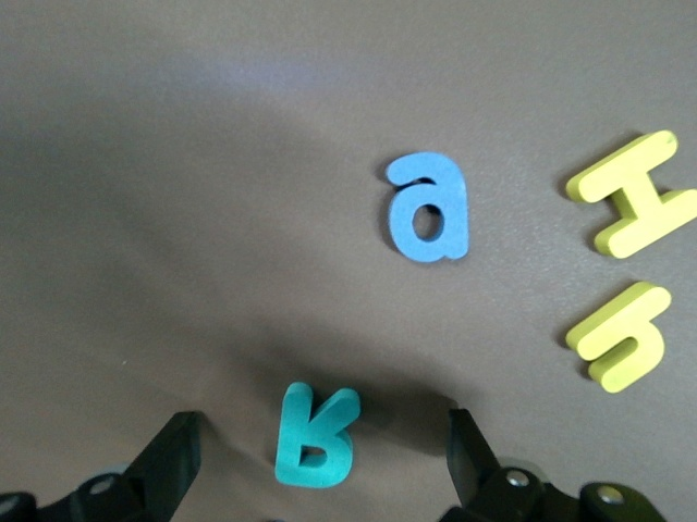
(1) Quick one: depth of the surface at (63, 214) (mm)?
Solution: 135 millimetres.
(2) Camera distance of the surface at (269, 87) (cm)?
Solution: 12.9 centimetres.
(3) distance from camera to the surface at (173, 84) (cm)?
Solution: 12.9 centimetres.
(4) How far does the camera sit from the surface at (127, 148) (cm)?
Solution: 13.2 centimetres.
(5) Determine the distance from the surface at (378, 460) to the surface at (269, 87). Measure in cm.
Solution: 13.1 centimetres.
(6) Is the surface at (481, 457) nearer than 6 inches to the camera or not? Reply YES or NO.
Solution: YES.
